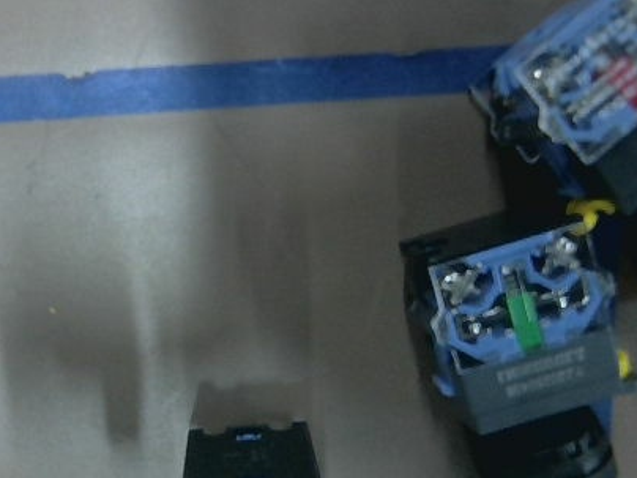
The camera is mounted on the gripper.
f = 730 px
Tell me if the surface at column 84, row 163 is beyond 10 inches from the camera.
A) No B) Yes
A
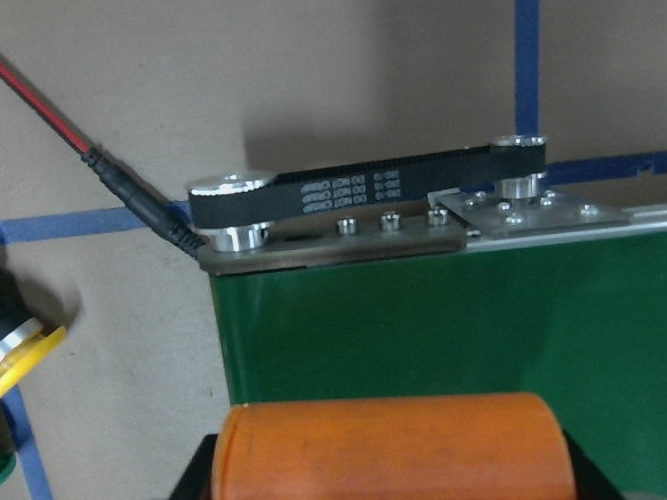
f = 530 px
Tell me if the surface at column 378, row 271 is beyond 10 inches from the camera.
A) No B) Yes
A
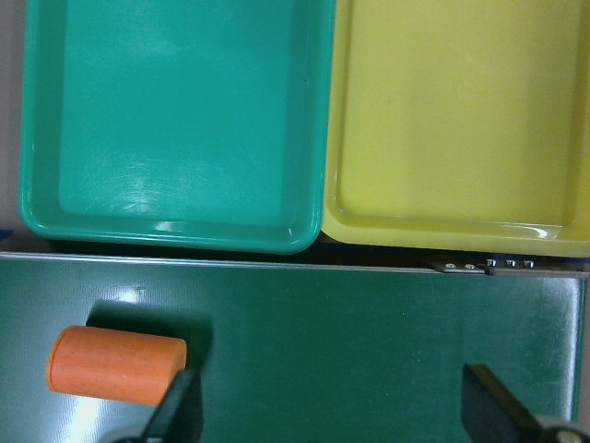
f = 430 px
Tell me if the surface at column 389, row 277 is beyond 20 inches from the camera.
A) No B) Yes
A
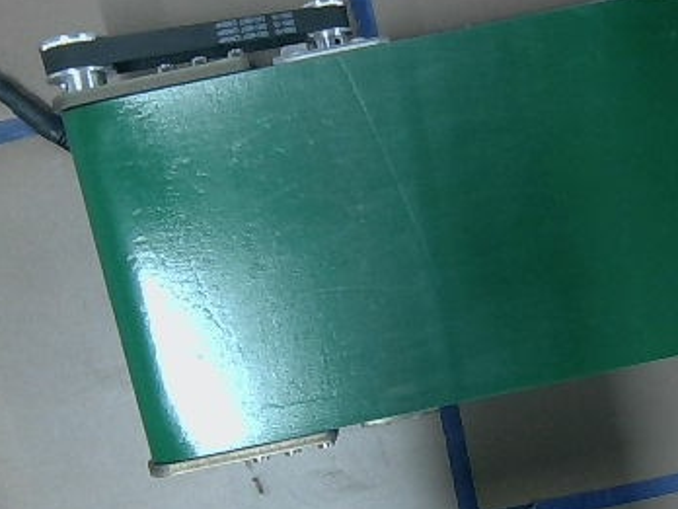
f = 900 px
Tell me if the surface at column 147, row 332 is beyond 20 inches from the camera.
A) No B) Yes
A
